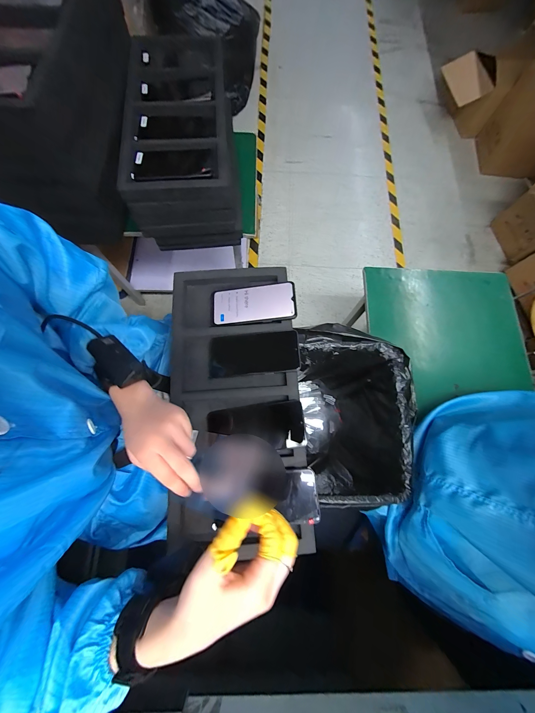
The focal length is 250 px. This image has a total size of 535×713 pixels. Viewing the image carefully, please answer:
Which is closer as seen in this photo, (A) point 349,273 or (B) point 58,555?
(B) point 58,555

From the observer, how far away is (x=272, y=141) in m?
1.44

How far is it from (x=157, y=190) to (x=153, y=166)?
0.07 meters

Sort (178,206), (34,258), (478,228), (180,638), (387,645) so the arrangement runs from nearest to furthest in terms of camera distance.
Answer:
(180,638), (34,258), (178,206), (387,645), (478,228)

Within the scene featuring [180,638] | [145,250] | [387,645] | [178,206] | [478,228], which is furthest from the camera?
[478,228]

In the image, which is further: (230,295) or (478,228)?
(478,228)

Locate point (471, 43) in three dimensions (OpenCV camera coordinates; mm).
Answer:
(1346, -2067, 1637)

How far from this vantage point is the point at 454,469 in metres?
0.41

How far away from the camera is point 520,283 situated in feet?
3.68

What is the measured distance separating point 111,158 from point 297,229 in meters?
0.96

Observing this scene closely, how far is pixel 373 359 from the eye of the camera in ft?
1.78

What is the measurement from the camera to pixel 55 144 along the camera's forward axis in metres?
0.47

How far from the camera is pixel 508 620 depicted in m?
0.37

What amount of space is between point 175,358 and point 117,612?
0.32m

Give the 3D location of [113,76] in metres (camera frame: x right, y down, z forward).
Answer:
(-0.327, -0.592, 0.526)

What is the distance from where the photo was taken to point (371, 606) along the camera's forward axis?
2.544ft

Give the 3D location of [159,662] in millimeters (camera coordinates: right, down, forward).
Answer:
(-91, 257, 208)

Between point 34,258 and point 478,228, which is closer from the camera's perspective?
point 34,258

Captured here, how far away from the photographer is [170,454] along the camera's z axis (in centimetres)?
28.0

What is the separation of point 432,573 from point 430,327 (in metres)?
0.52

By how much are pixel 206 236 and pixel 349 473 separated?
683mm

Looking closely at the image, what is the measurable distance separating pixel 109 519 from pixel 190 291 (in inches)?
16.36

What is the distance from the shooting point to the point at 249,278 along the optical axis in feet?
1.64
